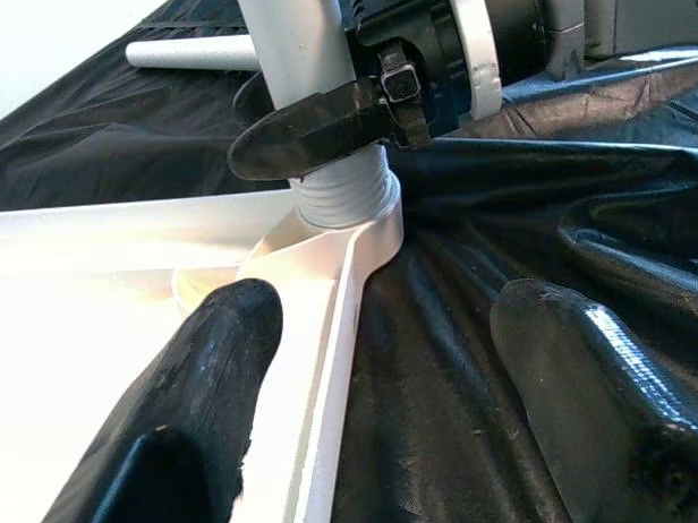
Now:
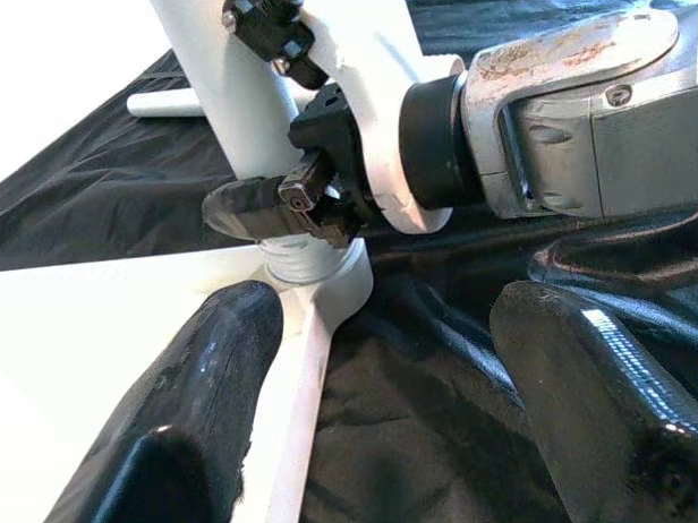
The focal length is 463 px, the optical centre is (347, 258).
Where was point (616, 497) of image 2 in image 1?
on the gripper
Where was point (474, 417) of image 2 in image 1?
[493, 379]
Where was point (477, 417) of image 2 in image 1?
[496, 379]
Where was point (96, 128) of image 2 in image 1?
[91, 77]
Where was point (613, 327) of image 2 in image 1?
on the gripper
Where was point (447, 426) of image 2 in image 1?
[464, 387]
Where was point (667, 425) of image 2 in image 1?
on the gripper
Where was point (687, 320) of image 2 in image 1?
out of view
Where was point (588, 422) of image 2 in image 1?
on the gripper
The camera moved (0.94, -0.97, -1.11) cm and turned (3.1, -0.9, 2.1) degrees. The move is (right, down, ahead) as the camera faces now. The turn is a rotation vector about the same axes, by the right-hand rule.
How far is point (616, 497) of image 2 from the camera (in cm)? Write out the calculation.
Same point in image 1: it moves with the camera, so can't triangulate
Depth ≈ 6.3 cm
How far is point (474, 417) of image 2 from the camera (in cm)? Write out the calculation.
Same point in image 1: (493, 379)
Lens distortion: small
With the camera's turn undone = (493, 379) rotated by (-3.1, 0.9, -2.1) degrees = (508, 401)
Disparity in x = 508 − 474 = 34 px
Pixels from centre = 508 − 347 = 161 px
Depth = (focal length × move right − pixels from centre × move ahead) ÷ disparity = (463 × 0.94 − 161 × (-1.11)) ÷ 34 = (435.22 − (-178.71)) ÷ 34 = 613.93 ÷ 34 = 18.1 cm
